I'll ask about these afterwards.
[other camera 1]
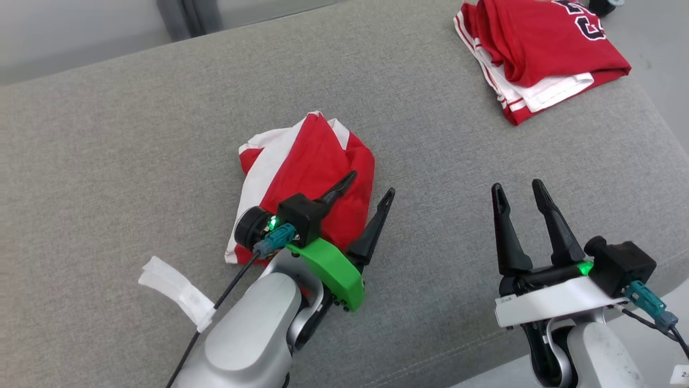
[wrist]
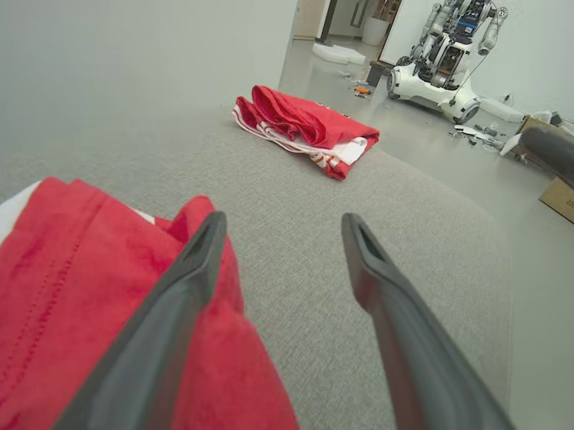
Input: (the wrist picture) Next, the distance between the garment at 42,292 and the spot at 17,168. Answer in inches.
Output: About 8.5 inches.
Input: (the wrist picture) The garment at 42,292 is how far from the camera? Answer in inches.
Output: Depth: 3.8 inches.
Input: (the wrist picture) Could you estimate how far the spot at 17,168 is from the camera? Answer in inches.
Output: The camera is 9.2 inches from the spot at 17,168.
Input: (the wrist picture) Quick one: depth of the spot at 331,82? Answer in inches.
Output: Close to 90.2 inches.
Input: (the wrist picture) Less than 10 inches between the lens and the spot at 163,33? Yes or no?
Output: No.
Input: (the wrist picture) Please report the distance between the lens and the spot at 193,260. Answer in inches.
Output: Looks like 3.1 inches.
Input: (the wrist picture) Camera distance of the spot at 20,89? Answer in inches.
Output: Estimated at 18.2 inches.
